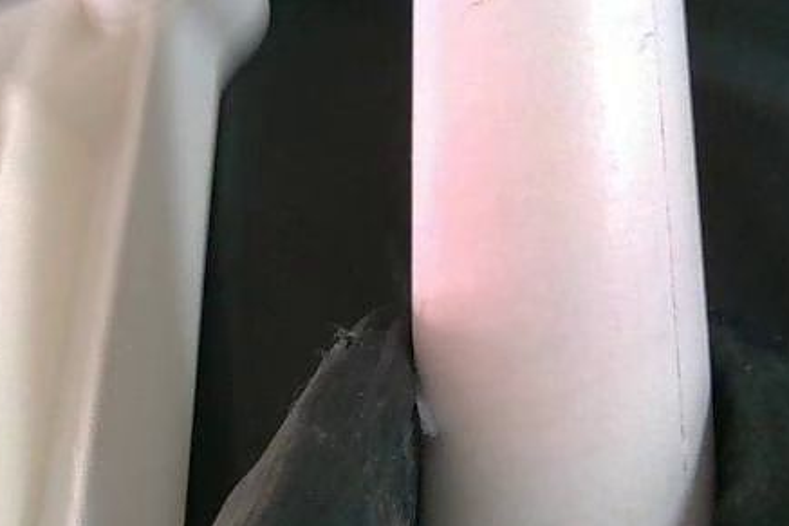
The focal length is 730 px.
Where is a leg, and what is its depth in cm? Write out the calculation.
Pixel: (547, 270)
Edges: (412, 287), (703, 287)
Apparent span = 703 - 412 = 291 px
Actual span: about 3.3 cm
Depth = focal length * actual span / apparent span = 730 * 3.3 / 291 = 8.3 cm
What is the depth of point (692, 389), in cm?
7.7
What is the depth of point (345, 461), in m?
0.066
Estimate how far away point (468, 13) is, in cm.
8.7
